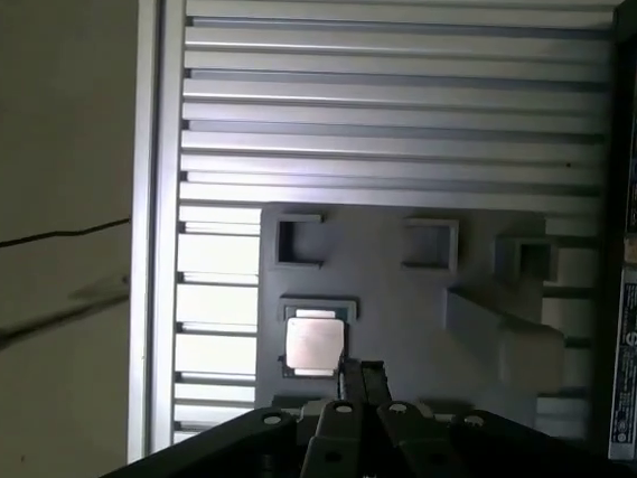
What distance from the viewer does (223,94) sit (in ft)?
1.130

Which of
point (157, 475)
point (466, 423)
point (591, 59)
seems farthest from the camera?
point (591, 59)

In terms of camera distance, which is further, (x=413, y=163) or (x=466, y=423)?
(x=413, y=163)

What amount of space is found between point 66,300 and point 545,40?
124.5 cm

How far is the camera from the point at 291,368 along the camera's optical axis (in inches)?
12.96

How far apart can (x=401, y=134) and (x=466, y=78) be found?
6.5 cm

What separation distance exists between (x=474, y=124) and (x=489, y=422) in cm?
27.5

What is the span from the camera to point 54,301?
119.0 centimetres

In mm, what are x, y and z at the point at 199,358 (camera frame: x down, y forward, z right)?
(95, 350, -94)

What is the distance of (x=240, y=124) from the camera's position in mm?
345

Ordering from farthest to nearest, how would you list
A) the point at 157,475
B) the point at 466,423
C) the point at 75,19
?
the point at 75,19 > the point at 466,423 > the point at 157,475

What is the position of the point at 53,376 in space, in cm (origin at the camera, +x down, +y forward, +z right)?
(37.4, 119.7, -71.9)

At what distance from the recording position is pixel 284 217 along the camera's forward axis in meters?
0.300

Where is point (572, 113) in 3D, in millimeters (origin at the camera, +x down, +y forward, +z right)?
(-96, 334, 195)

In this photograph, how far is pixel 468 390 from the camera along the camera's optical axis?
336mm

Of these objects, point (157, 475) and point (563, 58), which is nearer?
point (157, 475)

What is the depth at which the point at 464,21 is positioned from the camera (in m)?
0.336

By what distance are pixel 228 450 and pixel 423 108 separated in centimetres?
30.1

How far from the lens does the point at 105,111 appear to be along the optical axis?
117.7 centimetres

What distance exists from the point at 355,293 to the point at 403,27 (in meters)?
0.207

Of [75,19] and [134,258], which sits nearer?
[134,258]

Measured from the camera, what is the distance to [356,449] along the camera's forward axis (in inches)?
3.68

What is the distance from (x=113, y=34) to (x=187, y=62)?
101.8 centimetres
